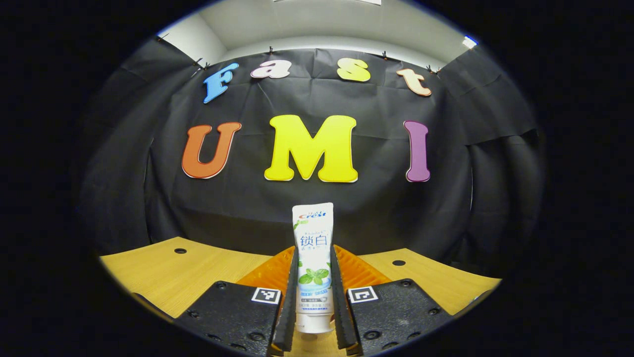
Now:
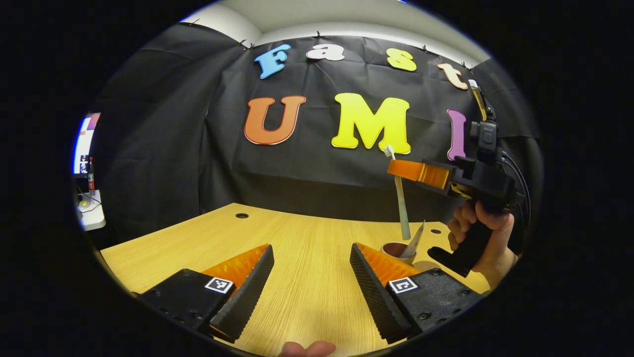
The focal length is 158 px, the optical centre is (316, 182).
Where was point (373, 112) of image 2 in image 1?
[312, 135]
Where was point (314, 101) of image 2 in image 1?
[249, 128]
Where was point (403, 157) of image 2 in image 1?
[349, 186]
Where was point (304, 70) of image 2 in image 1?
[245, 92]
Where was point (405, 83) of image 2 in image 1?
[355, 96]
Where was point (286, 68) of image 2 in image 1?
[229, 90]
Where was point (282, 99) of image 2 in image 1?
[218, 126]
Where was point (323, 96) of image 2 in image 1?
[259, 121]
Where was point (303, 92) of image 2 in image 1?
[240, 118]
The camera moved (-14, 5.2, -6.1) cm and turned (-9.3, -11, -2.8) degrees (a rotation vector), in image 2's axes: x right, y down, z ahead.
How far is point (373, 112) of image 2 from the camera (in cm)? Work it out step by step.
Same point in image 1: (312, 135)
Lens distortion: too large to triangulate
Depth by eye ≈ 58.7 cm
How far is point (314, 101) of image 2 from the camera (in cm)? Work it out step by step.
Same point in image 1: (249, 128)
Lens distortion: too large to triangulate
Depth by eye ≈ 61.9 cm
